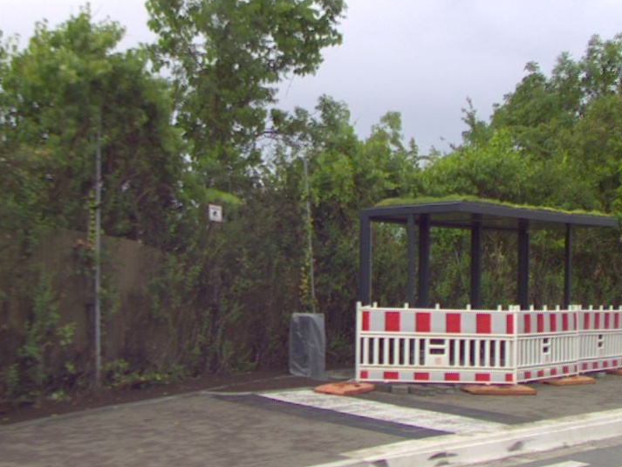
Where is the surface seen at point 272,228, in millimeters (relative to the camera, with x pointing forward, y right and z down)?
(13360, -607, -73)

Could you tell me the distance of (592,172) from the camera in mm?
22495

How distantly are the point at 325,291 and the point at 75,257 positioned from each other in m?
5.82

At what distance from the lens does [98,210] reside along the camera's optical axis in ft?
31.2

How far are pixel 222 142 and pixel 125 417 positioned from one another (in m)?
7.53

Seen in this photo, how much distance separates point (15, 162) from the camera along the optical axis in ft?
27.7

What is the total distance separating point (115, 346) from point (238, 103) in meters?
6.22

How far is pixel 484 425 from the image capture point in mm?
8658

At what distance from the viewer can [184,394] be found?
991 centimetres

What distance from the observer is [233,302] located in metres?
11.9

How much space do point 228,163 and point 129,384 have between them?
5.86 metres

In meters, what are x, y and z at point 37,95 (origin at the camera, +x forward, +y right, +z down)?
(9.00, -2.91, -1.42)

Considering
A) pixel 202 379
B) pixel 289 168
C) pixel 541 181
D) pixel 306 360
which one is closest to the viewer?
pixel 202 379

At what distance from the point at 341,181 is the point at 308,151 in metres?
1.24

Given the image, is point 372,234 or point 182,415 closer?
point 182,415

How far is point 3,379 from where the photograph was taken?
8136mm

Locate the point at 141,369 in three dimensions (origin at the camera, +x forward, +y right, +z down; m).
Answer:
(10.15, -2.03, 1.56)

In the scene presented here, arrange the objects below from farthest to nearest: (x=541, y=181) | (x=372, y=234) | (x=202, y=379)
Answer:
1. (x=541, y=181)
2. (x=372, y=234)
3. (x=202, y=379)

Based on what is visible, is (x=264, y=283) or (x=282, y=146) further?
(x=282, y=146)

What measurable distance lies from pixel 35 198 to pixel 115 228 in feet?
4.89

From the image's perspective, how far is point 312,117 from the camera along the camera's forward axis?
15.7m

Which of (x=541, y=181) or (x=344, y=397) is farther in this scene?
(x=541, y=181)

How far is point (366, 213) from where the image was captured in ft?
43.3
